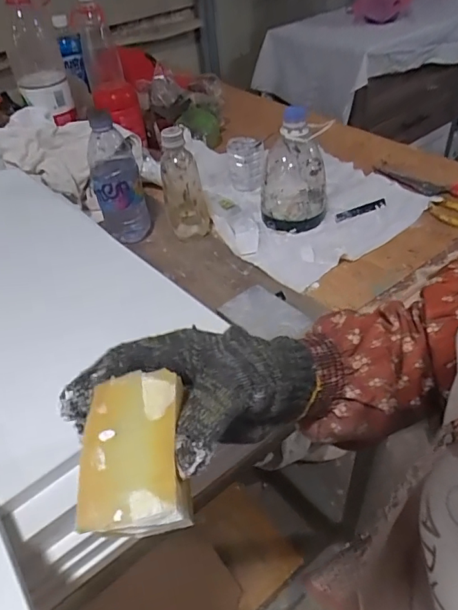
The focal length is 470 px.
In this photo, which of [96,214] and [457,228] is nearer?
[457,228]

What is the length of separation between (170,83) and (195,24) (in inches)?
20.58

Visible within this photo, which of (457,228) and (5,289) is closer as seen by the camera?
(457,228)

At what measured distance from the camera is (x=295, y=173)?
0.714 meters

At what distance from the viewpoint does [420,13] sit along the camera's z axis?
56.13 inches

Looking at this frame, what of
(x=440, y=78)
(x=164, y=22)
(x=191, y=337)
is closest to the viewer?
(x=191, y=337)

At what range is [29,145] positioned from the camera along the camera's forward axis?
2.484 ft

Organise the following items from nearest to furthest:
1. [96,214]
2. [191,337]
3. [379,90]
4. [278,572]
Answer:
[191,337], [96,214], [278,572], [379,90]

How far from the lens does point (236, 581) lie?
1.108m

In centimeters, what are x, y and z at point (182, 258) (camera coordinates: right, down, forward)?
(-6.9, -6.8, 69.7)

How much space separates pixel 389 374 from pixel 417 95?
1.615m

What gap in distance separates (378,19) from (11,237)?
120.7cm

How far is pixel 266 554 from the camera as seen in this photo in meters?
1.147

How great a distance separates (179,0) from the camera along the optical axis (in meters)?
1.275

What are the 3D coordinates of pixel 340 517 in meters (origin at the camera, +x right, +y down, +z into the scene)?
(0.279, 0.531, 1.178)

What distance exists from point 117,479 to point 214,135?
826 millimetres

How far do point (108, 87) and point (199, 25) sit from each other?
0.636 metres

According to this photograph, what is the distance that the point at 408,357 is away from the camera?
1.153ft

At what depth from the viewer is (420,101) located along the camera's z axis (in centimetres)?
166.7

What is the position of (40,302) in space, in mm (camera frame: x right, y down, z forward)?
(-349, -5, 874)

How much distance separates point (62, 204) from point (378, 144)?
597 mm

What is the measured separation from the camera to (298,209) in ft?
2.288

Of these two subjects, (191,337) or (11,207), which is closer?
(191,337)
